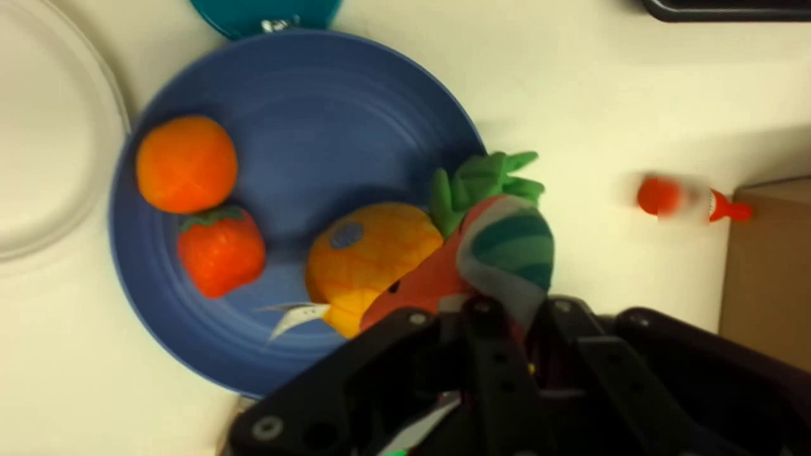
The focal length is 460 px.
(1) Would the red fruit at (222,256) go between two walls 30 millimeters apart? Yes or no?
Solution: no
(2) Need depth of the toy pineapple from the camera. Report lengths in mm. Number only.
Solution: 268
